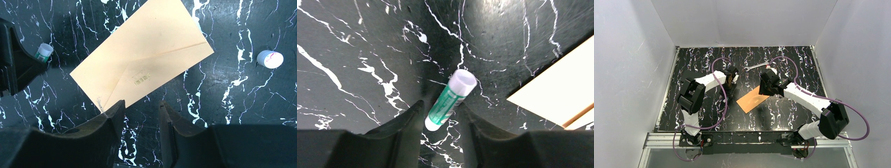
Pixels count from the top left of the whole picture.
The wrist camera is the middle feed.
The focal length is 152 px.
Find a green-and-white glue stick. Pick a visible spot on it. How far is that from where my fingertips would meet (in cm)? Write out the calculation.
Where the fingertips would meet: pixel (440, 103), depth ~ 14.9 cm
Green-and-white glue stick: pixel (449, 99), depth ~ 12.9 cm
Forward = object depth - fingertip depth = 12.9 - 14.9 = -2.0 cm
Right of the fingertips ~ 0.8 cm
Down from the fingertips ~ -0.5 cm
Straight-line distance = sqrt(forward**2 + right**2 + down**2) = sqrt((-2.0)**2 + 0.8**2 + (-0.5)**2) = 2.2 cm
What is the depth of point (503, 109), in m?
0.164
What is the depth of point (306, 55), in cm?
11.9
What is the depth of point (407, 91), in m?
0.146
